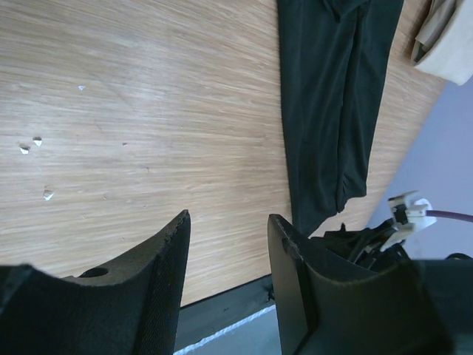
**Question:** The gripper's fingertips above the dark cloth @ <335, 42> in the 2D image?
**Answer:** No

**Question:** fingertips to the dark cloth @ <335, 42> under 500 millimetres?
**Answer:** Yes

